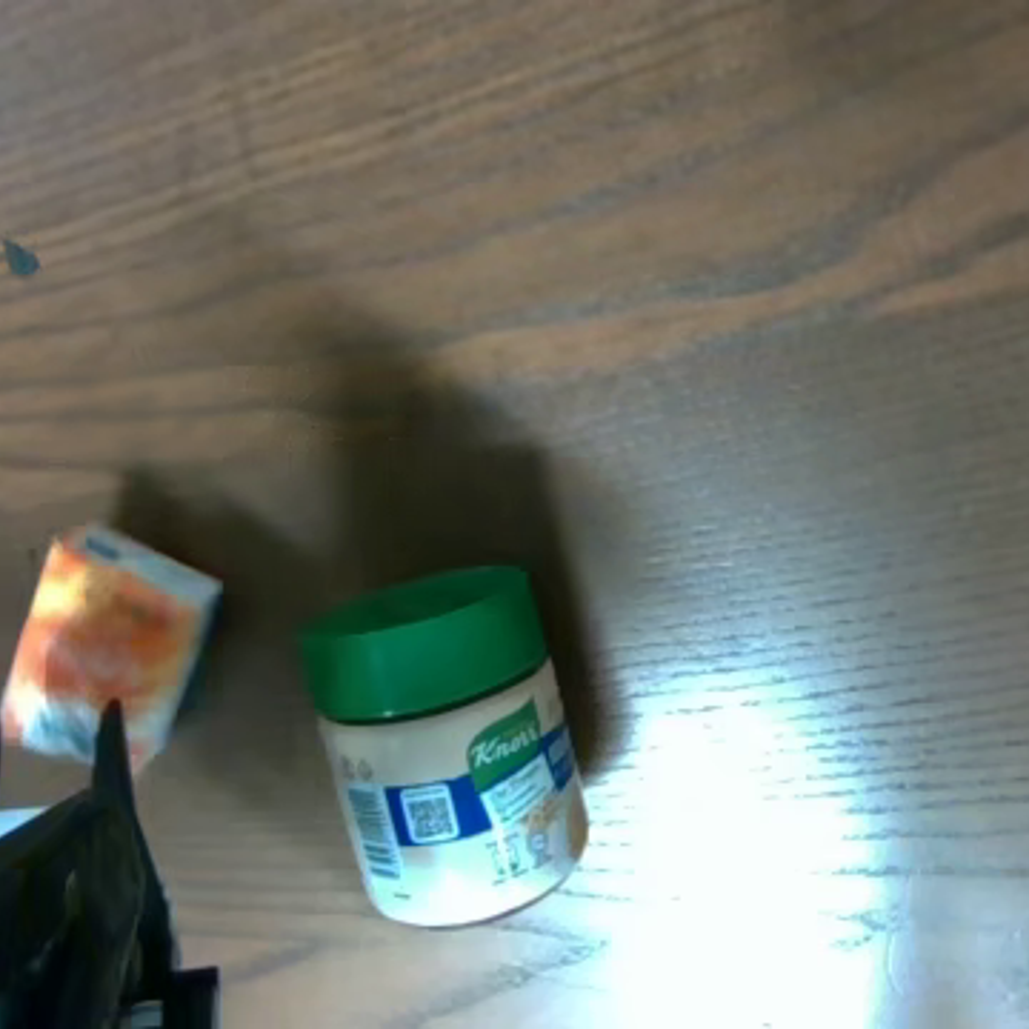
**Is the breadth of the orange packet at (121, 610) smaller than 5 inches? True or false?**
True

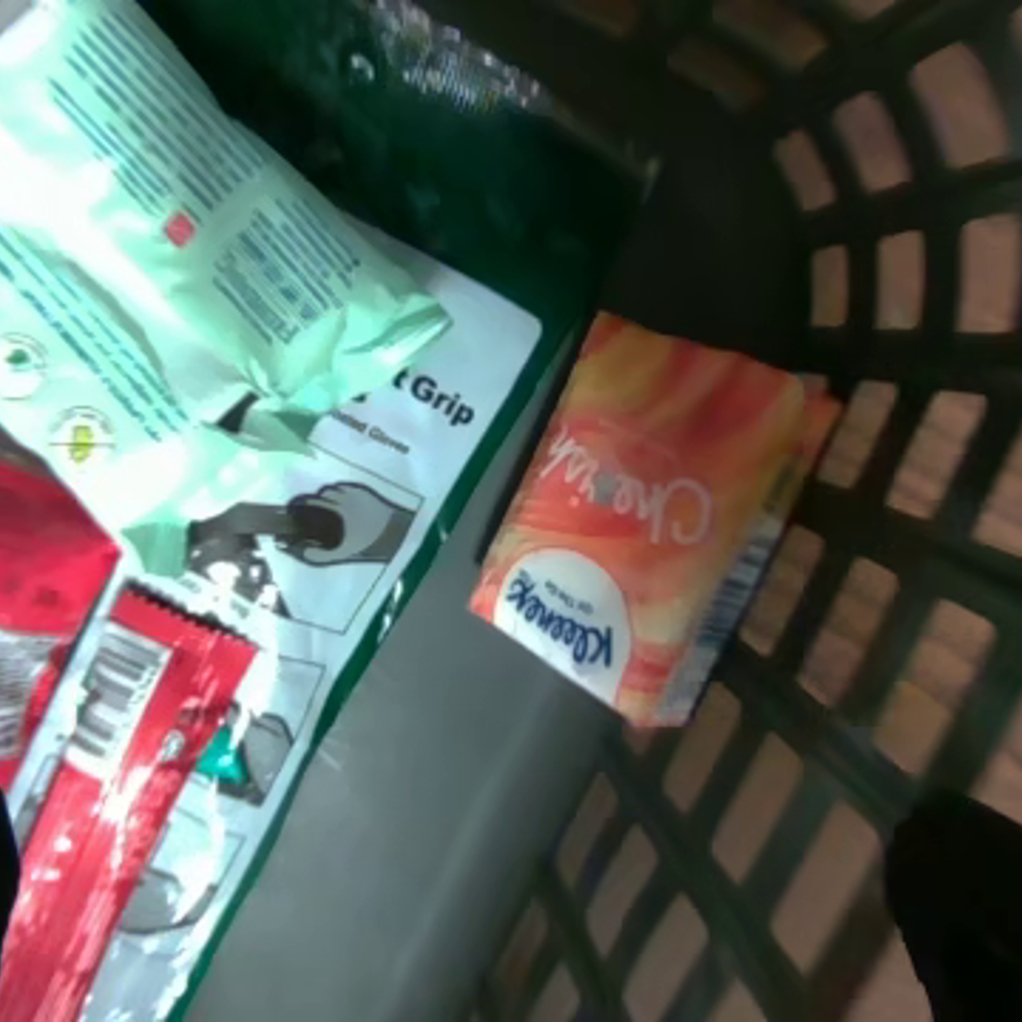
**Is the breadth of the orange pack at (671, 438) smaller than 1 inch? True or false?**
False

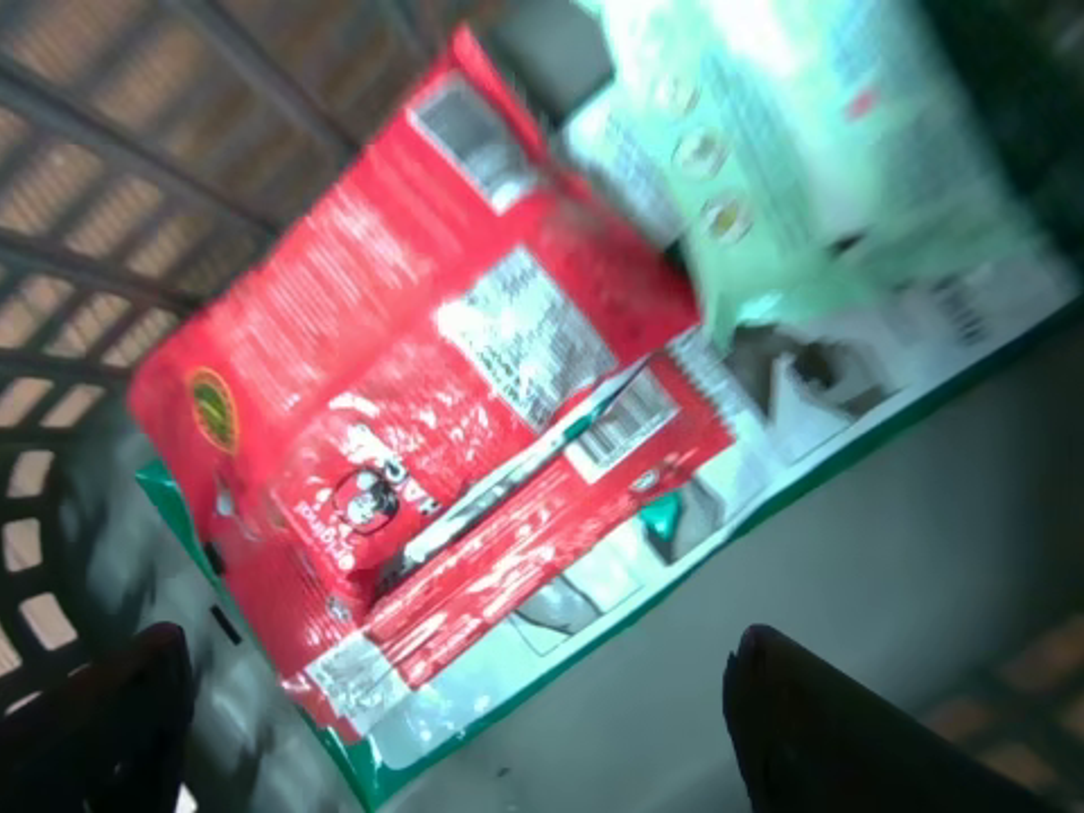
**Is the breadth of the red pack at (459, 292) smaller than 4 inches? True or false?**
False

